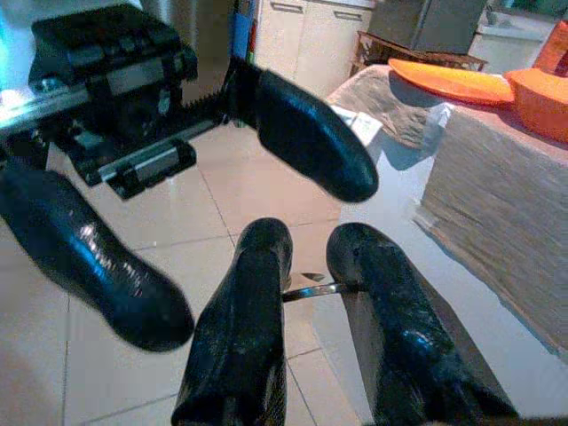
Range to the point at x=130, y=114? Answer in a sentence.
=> It's 12.1cm away.
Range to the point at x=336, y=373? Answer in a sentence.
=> It's 101.7cm away.
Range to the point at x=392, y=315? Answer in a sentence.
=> It's 6.3cm away.
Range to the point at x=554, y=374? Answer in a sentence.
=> It's 47.4cm away.
